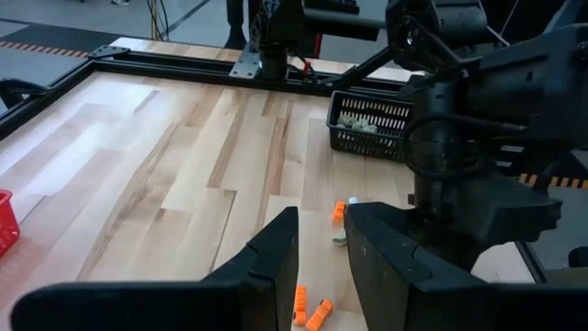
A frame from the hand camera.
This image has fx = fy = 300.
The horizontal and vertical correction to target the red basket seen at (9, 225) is 307 mm to the left and 104 mm down.
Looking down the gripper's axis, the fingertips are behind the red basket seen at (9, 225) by 168 mm.
